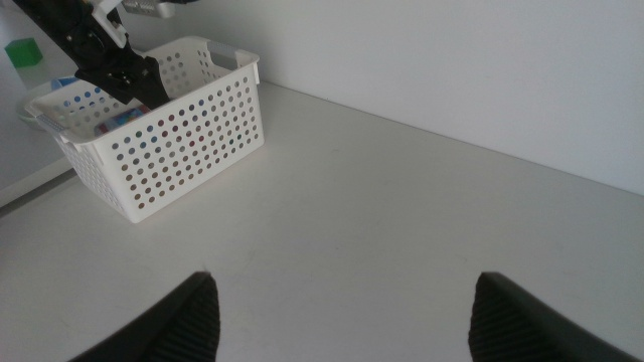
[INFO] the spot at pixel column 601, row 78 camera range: 50.6 cm.
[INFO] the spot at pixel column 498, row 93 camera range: 59.2 cm.
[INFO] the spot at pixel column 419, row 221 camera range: 57.4 cm.
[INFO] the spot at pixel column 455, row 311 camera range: 46.7 cm.
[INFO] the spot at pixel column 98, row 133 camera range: 67.0 cm.
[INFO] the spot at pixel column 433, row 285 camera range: 49.5 cm.
